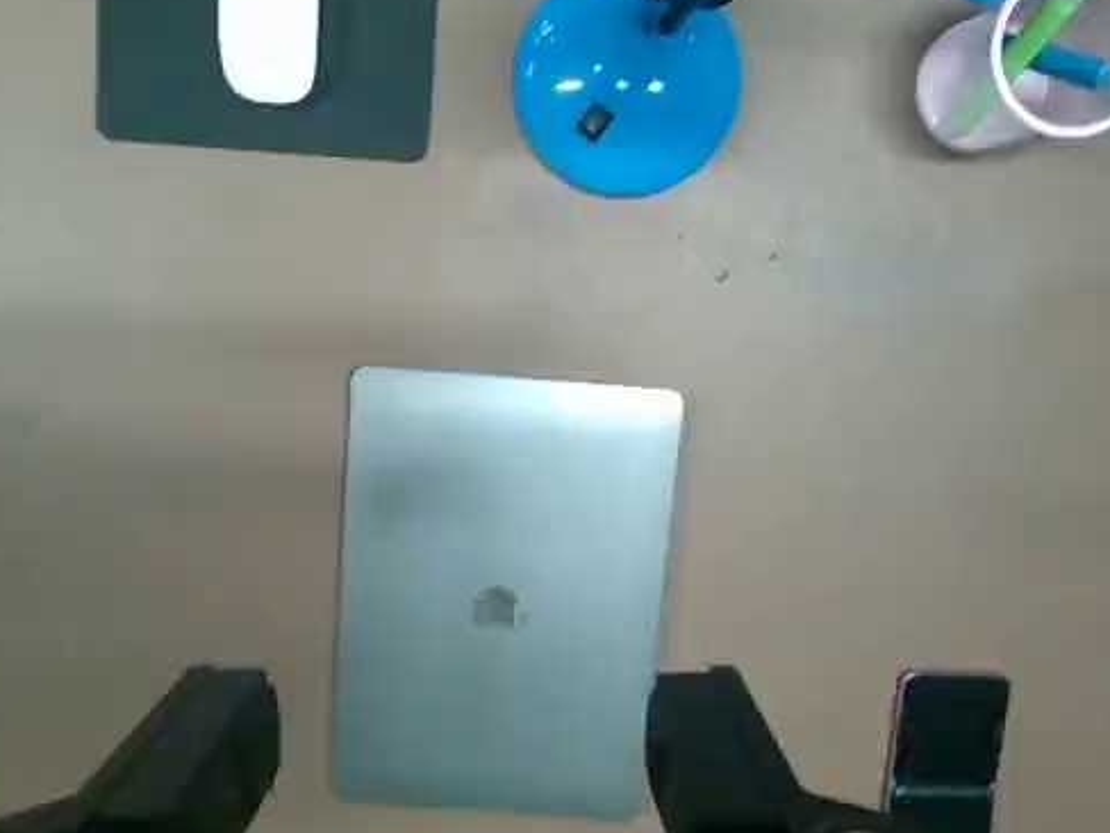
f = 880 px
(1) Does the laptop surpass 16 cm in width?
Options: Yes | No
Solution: Yes
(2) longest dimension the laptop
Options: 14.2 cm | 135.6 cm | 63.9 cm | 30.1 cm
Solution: 30.1 cm
